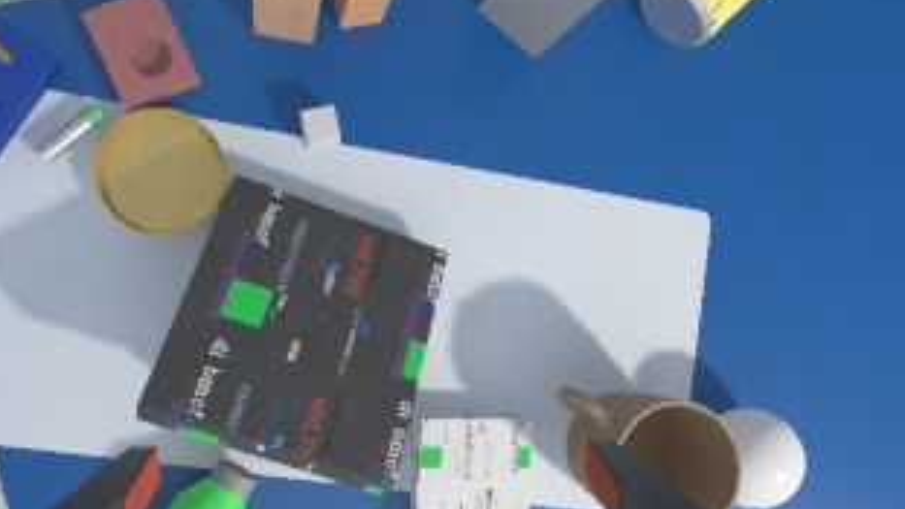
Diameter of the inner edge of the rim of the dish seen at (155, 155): 87 mm
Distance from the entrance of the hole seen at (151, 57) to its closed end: 9 mm
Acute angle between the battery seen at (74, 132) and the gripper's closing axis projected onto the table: 42°
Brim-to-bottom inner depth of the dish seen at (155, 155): 15 mm
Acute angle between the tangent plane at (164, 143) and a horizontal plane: 0°
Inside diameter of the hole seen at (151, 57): 27 mm
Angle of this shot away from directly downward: 14°
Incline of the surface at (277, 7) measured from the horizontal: 90°
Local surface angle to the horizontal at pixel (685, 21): 89°
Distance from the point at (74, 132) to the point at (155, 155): 55 mm
